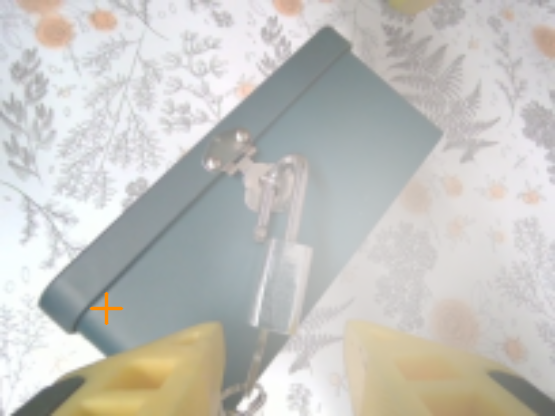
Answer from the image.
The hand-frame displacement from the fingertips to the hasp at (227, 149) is 1 in to the left, 1 in up and 2 in forward.
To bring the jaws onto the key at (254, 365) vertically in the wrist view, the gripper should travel 1 in down.
